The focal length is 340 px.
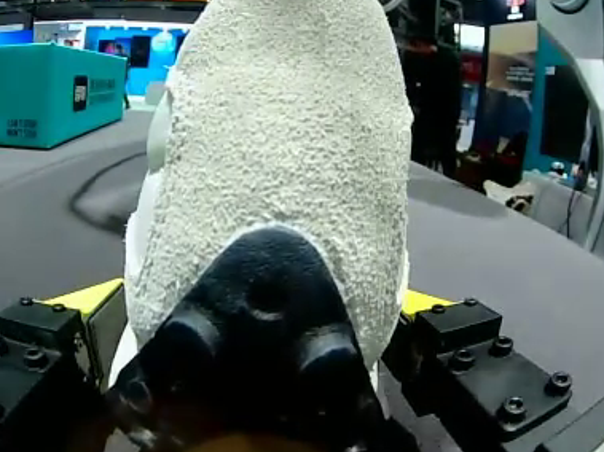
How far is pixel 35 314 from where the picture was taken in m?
0.06

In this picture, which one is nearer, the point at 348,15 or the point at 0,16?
the point at 348,15

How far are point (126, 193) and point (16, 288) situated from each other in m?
0.16

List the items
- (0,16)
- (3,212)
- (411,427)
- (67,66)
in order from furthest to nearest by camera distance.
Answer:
(0,16)
(67,66)
(3,212)
(411,427)

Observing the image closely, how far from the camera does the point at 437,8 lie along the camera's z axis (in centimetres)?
224.8

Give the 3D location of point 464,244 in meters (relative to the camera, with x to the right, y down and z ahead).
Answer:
(0.141, 0.021, 0.270)

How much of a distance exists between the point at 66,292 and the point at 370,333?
0.14 metres

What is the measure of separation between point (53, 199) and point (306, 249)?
24.9 cm

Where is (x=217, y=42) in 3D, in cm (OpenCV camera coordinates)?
(-1.9, -4.3, 6.9)

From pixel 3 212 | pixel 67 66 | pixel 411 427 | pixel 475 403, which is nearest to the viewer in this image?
pixel 475 403

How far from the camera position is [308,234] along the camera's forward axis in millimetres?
67

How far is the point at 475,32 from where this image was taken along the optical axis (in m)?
3.51

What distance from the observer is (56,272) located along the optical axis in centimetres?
14.0

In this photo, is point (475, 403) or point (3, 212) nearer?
point (475, 403)

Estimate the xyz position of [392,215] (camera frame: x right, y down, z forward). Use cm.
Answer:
(2.0, -0.2, 7.4)

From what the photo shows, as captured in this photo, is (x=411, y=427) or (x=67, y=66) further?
(x=67, y=66)

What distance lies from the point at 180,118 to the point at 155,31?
231.31 inches

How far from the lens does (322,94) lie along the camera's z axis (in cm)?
7.0

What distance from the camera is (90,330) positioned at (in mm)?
72

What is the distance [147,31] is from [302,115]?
5880 millimetres

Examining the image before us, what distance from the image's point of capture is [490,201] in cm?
43.5

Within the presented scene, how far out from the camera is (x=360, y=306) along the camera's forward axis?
7.1 centimetres
